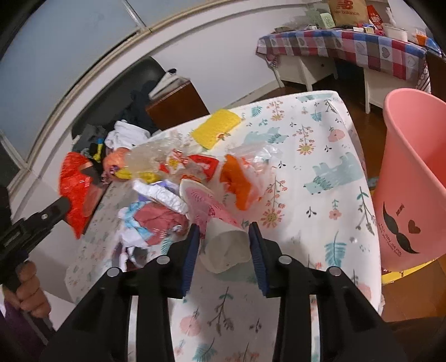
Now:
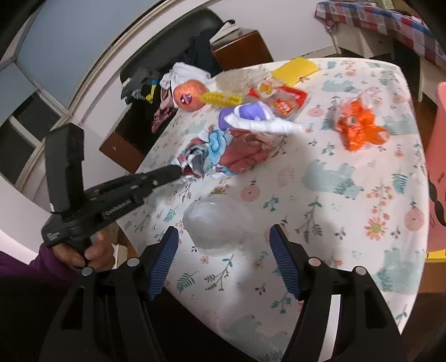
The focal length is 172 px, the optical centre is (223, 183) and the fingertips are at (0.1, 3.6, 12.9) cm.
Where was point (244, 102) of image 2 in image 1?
[156, 179]
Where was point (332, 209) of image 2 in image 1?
[245, 300]
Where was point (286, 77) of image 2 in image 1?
[204, 139]
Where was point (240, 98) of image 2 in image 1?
[152, 174]
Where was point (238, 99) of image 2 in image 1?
[150, 176]
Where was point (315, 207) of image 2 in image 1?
[225, 300]
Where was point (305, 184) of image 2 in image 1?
[215, 273]
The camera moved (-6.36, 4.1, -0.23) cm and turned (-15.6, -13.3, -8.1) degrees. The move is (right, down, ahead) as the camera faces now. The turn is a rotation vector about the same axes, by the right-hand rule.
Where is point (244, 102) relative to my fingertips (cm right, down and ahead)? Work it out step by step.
Match in image 1: (156, 179)
Lens distortion: too large to triangulate
Estimated depth: about 22.7 cm
Right of the camera: about 3.0 cm
Down from the camera: about -11.8 cm
From the fingertips = (right, down, depth) - fingertips = (3.0, -11.8, 22.7) - (0.1, 3.6, 12.9) = (2.9, -15.4, 9.8) cm
If I closed now, would that point be between the fingertips? no
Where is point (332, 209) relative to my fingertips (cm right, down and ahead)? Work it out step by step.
Match in image 1: (245, 300)
Lens distortion: too large to triangulate
Estimated depth: about 13.0 cm
Right of the camera: about 9.7 cm
Down from the camera: about 2.3 cm
From the fingertips = (right, down, depth) - fingertips = (9.7, 2.3, 13.0) - (0.1, 3.6, 12.9) = (9.6, -1.3, 0.1) cm
If I closed now, would that point be between the fingertips? no
